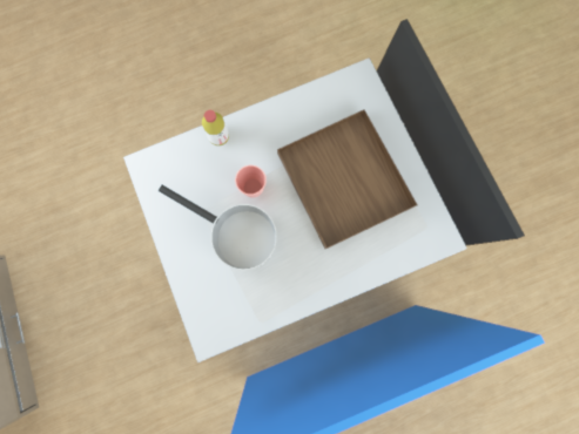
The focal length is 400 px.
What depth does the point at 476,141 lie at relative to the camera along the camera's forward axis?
193.8 cm

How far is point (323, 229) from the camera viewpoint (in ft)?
3.651

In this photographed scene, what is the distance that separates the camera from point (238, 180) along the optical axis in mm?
1055

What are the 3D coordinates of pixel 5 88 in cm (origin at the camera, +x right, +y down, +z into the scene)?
(-145.4, -65.8, 190.5)

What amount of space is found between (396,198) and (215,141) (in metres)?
0.532

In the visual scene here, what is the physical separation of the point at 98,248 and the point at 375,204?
134.2 cm

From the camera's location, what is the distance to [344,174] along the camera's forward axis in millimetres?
1136

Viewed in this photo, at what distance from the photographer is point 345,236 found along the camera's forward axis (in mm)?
1112

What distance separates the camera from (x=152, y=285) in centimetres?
179.8

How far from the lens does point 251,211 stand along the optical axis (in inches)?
43.75

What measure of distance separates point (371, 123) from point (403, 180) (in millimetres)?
181

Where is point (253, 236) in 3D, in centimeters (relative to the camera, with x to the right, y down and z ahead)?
(-10.2, 5.4, 110.3)

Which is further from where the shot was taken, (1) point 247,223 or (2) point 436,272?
(2) point 436,272

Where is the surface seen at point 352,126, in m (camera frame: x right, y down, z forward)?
(0.183, -0.265, 1.156)

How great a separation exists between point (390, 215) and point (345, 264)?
0.610 ft

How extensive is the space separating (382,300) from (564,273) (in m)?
0.814

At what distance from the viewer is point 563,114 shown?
1969mm

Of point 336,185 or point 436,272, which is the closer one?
point 336,185

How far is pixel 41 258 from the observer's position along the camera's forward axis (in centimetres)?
179.7

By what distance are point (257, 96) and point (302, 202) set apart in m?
1.019
